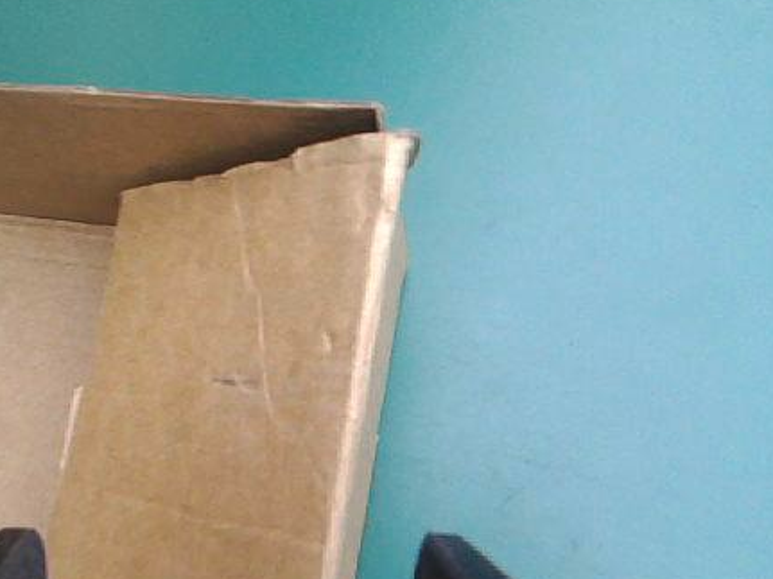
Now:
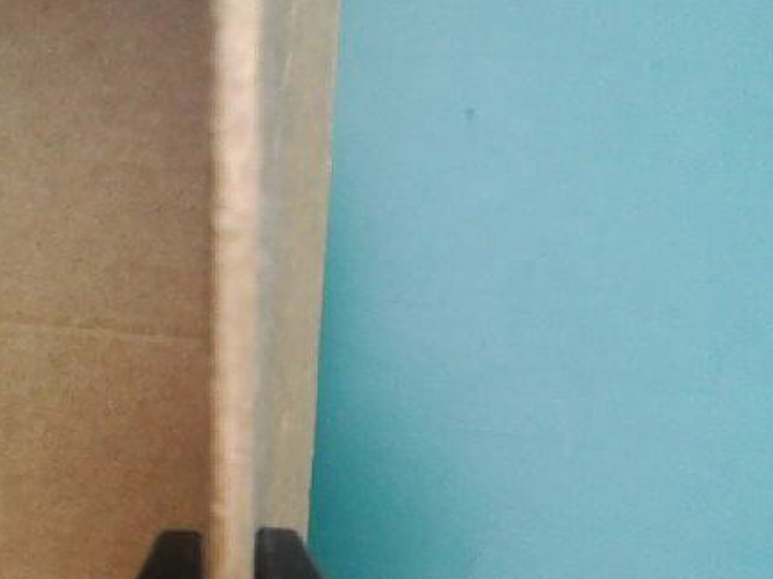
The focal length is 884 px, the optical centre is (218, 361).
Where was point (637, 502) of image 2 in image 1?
out of view
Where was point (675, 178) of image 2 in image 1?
out of view
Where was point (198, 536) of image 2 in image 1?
on the gripper
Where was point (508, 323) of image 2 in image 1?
out of view
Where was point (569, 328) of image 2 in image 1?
out of view
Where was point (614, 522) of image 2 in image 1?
out of view
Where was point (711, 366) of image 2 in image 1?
out of view
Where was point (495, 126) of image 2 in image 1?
out of view
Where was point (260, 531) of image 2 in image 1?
on the gripper
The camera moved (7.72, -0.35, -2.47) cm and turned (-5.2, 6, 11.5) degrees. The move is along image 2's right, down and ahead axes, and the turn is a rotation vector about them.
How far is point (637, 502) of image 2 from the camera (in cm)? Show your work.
In image 1: out of view, so can't triangulate
Depth by eye ≈ 28.1 cm
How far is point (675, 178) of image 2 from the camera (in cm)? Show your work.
In image 1: out of view, so can't triangulate
Depth by eye ≈ 28.3 cm
